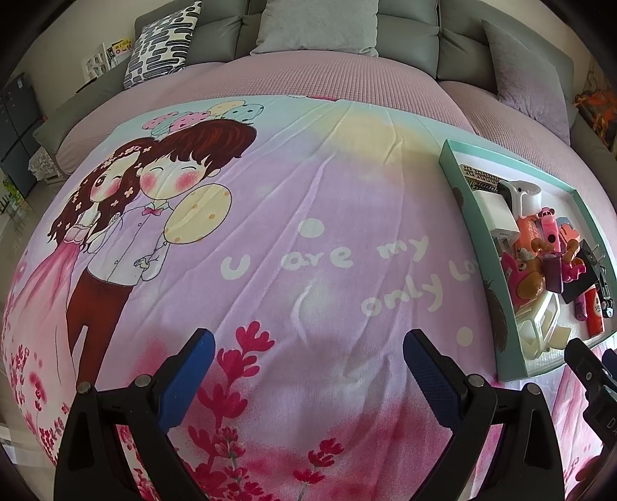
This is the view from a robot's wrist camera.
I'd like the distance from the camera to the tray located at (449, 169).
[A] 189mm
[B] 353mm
[A] 189mm
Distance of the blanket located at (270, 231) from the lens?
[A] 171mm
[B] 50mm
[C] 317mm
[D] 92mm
[A] 171mm
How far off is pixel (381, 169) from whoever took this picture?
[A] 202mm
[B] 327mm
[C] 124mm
[A] 202mm
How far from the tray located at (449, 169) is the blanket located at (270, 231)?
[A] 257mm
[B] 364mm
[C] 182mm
[C] 182mm
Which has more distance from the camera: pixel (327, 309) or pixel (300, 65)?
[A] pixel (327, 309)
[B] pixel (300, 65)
[B] pixel (300, 65)
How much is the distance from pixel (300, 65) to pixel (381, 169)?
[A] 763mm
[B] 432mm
[B] 432mm
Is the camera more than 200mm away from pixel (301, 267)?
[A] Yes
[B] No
[B] No
